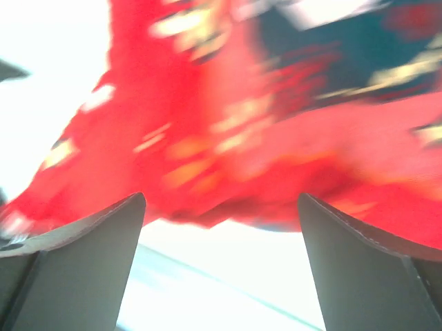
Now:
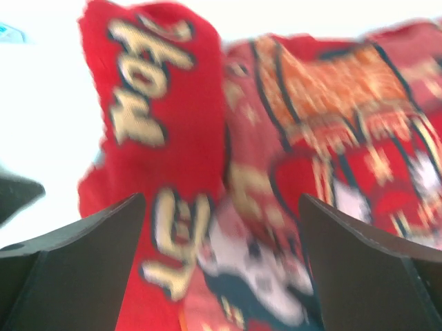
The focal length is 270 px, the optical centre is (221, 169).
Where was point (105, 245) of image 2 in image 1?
on the gripper
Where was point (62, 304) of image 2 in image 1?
on the gripper
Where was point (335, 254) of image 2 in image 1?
on the gripper
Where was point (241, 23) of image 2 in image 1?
out of view
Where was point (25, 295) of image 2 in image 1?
on the gripper
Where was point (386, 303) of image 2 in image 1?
on the gripper
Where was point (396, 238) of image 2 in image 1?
on the gripper
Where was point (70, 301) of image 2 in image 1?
on the gripper
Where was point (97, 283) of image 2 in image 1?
on the gripper
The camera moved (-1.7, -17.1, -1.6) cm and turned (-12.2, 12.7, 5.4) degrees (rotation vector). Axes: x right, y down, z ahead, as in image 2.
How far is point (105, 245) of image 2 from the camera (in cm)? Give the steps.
Same point in image 1: it moves with the camera, so can't triangulate
Estimated depth ≈ 10.1 cm
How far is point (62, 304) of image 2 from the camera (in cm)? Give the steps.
Same point in image 1: it moves with the camera, so can't triangulate
Estimated depth ≈ 7.5 cm
